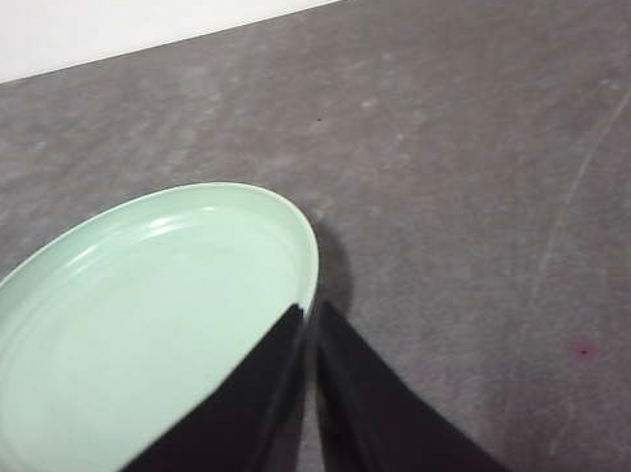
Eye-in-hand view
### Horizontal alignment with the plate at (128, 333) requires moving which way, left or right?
Left

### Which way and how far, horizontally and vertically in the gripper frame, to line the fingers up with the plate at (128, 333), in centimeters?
Left 9.6 cm, down 11.7 cm

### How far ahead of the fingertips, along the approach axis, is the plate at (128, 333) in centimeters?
15.9 cm

